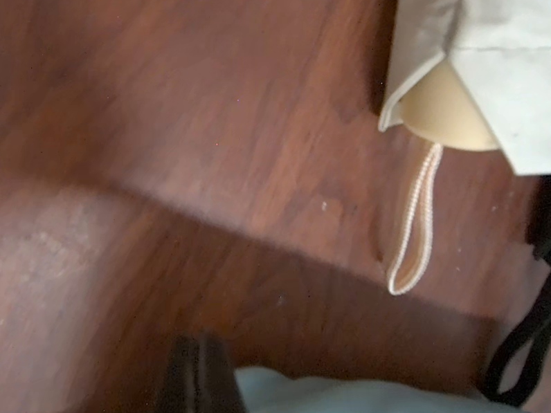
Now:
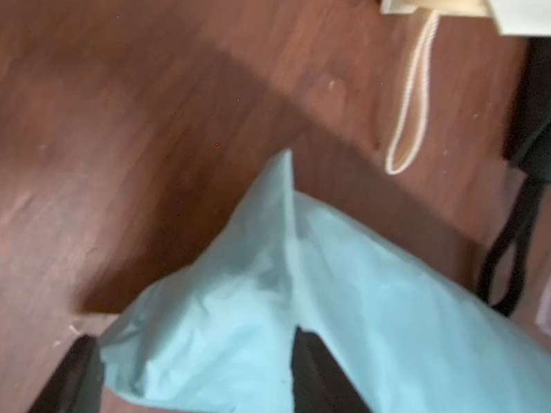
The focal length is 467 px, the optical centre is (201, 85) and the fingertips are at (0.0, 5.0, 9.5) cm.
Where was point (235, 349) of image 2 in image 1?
out of view
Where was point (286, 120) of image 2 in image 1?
[273, 250]
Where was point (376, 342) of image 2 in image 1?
out of view
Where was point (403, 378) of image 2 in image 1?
out of view
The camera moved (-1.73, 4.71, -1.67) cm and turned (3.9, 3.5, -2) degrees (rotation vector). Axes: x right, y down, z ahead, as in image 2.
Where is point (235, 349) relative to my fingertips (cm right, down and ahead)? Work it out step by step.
Match in image 1: out of view, so can't triangulate
Depth ≈ 11.8 cm
Right of the camera ≈ 0.9 cm
Down from the camera ≈ 6.3 cm
From the fingertips = (right, down, depth) − fingertips = (0.9, 6.3, 11.8) − (0.0, 5.0, 9.5) = (0.9, 1.3, 2.3) cm
If I closed now, would that point be between the fingertips? no
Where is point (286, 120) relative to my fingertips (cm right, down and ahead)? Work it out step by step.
Match in image 1: (273, 250)
Lens distortion: small
Without the rotation = (273, 250) rotated by (-3.9, -3.5, 2) degrees = (239, 287)
Disparity in y = 287 − 120 = 167 px
Pixels from centre = 287 − 85 = 202 px
Depth = (focal length × move down − pixels from centre × move ahead) ÷ disparity = (467 × 4.71 − 202 × (-1.67)) ÷ 167 = (2199.57 − (-337.34)) ÷ 167 = 2536.91 ÷ 167 = 15.2 cm
Right of the camera = (x − centre x) × depth ÷ focal length = (286 − 201) × 15.2 ÷ 467 = 2.8 cm
Down from the camera = (y − centre y) × depth ÷ focal length = (120 − 85) × 15.2 ÷ 467 = 1.1 cm
From the fingertips = (right, down, depth) − fingertips = (2.8, 1.1, 15.2) − (0.0, 5.0, 9.5) = (2.8, -3.9, 5.7) cm
If I closed now, would that point be between the fingertips? no
